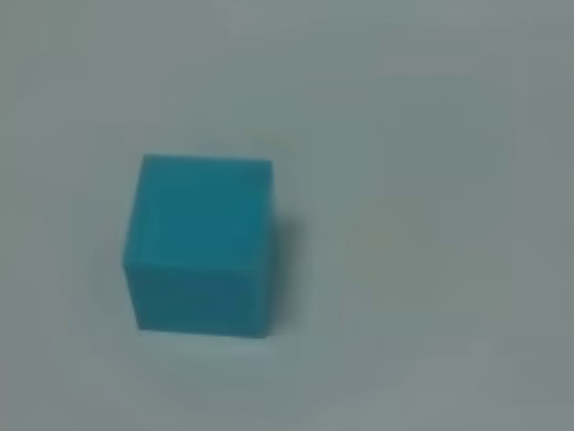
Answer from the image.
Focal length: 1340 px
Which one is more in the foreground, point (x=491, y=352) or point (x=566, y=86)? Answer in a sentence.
Depth-wise, of point (x=491, y=352) and point (x=566, y=86), the nearer is point (x=491, y=352).
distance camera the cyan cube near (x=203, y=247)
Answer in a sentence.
In this image, the depth of the cyan cube near (x=203, y=247) is roughly 38.5 centimeters.
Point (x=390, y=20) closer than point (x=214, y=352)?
No.
